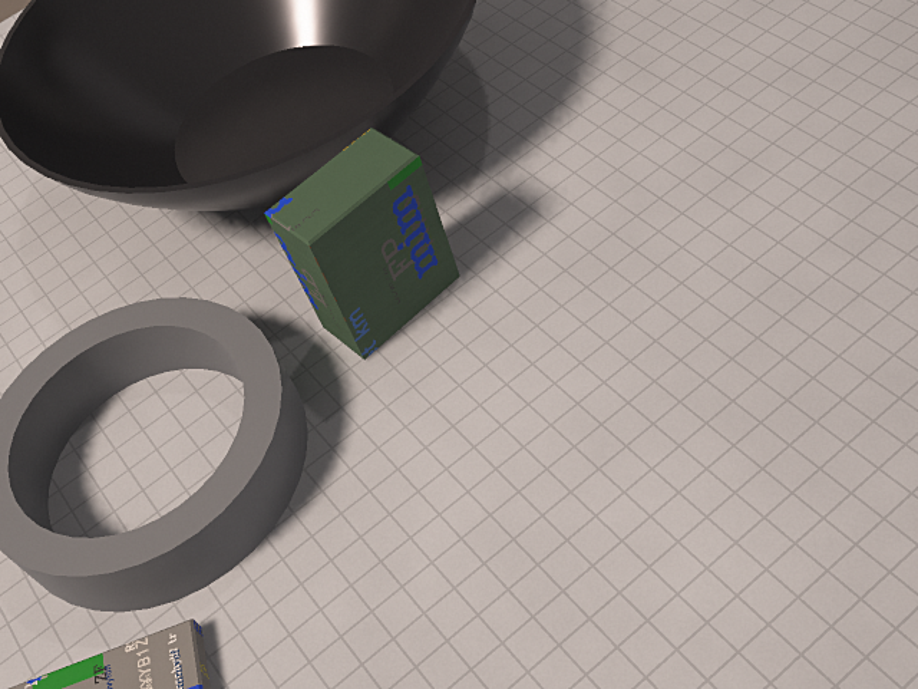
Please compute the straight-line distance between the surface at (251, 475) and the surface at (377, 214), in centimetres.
8.5
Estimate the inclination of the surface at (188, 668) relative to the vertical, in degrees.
89
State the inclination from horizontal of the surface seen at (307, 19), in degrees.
44
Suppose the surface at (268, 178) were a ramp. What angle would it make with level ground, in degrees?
61
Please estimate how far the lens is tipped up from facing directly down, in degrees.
39
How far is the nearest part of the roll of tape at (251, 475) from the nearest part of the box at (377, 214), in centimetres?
2.0
